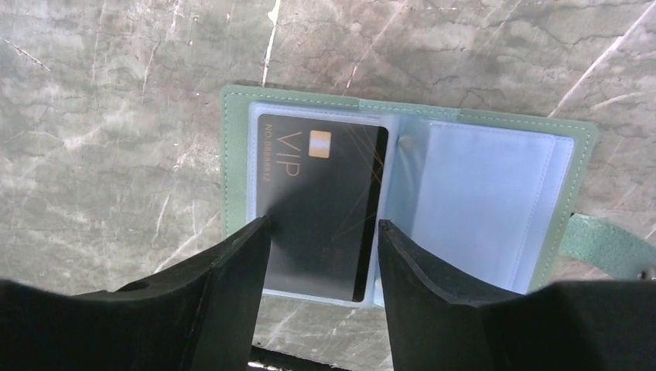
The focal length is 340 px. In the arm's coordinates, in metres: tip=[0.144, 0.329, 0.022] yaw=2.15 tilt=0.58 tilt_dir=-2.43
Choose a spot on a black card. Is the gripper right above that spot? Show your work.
Black card: at (319, 154)
Going straight down, the gripper lands at: (323, 219)
Gap right in the image ≈ -0.001 m
Gap up in the image ≈ 0.030 m
Image right, in the arm's axes = (cos(yaw), sin(yaw)) = (cos(2.15), sin(2.15)) = (-0.547, 0.837)
Image up, in the arm's axes = (-sin(yaw), cos(yaw)) = (-0.837, -0.547)
Move = gap right · image right + gap up · image up = -0.001 · (-0.547, 0.837) + 0.030 · (-0.837, -0.547) = (-0.025, -0.017) m
Target = tip + move = (0.144, 0.329) + (-0.025, -0.017) = (0.119, 0.312) m
Distance to move = √((-0.025)² + (-0.017)²) = 0.030 m
Lined up (within 0.02 m)? 0.030 ≥ 0.02, so no
